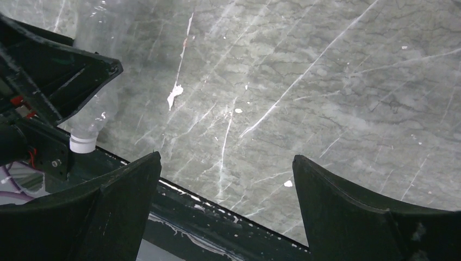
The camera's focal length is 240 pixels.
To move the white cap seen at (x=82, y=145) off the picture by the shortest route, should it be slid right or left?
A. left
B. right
A. left
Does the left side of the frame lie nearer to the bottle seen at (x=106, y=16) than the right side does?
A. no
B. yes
B. yes
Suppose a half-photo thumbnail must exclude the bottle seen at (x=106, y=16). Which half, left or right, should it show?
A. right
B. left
A. right
